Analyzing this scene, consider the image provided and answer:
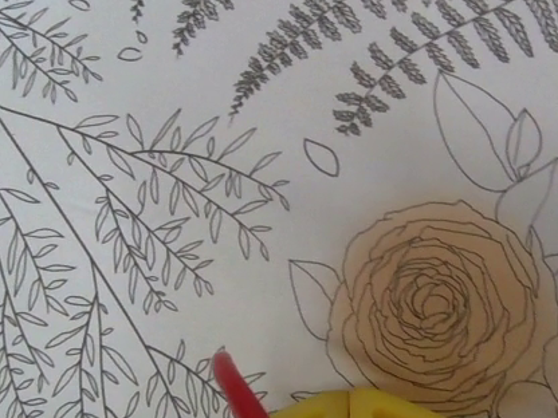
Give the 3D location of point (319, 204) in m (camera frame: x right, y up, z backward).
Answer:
(0.008, 0.001, -0.100)

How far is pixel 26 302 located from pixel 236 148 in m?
0.053

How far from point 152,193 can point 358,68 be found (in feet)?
0.157

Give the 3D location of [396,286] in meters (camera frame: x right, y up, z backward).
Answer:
(0.022, -0.014, -0.095)

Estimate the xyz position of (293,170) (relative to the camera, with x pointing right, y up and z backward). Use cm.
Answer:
(0.3, 0.7, -10.2)

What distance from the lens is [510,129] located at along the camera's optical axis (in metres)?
0.094

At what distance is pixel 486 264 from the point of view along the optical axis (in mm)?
92

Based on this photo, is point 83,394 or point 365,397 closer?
point 365,397

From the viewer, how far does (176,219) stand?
0.106 meters

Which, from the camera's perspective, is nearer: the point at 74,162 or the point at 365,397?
the point at 365,397

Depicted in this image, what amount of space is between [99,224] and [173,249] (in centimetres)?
1.7

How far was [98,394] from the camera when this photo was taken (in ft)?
0.344

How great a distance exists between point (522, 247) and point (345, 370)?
0.130 ft

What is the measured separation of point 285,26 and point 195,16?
1.9 centimetres

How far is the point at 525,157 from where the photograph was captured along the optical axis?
9.3 centimetres

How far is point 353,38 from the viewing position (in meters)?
0.103

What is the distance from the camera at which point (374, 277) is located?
0.096 meters

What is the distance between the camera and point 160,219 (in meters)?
0.107

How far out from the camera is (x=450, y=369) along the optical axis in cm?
9.1

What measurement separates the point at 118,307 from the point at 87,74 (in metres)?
0.049
